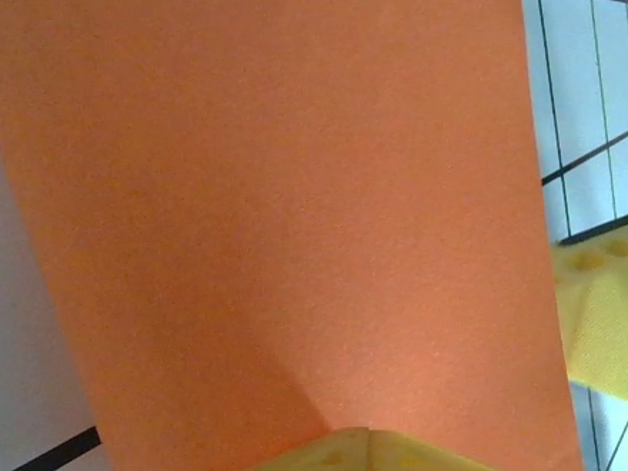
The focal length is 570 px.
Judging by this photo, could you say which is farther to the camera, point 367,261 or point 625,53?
point 625,53

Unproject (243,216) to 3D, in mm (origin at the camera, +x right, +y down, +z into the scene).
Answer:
(-12, -3, 100)

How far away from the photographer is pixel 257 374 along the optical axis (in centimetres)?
10.4

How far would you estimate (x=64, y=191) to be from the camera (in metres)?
0.096

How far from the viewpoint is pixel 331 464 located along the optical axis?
77 mm

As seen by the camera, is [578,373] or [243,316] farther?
[578,373]

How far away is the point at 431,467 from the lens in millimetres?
74

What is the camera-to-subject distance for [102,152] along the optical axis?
0.310ft

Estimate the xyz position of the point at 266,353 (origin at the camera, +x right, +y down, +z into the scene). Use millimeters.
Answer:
(-9, 22, 104)

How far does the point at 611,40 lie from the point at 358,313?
1.250 feet

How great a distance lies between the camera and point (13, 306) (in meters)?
0.100

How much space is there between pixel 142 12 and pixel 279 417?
73 mm

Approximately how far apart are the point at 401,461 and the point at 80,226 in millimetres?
64

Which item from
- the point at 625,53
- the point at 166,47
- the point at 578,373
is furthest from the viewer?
the point at 625,53

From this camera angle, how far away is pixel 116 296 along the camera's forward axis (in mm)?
100

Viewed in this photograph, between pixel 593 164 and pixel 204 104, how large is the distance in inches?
12.61

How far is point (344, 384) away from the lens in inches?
4.21

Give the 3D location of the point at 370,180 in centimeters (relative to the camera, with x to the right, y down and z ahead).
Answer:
(1.1, -1.0, 10.5)

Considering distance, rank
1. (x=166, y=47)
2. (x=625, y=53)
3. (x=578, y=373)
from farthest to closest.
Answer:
(x=625, y=53) > (x=578, y=373) > (x=166, y=47)

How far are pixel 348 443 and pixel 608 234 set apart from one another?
0.117 metres

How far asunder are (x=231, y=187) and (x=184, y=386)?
0.037 metres

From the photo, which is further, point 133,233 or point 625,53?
point 625,53

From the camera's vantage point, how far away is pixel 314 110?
0.100 m
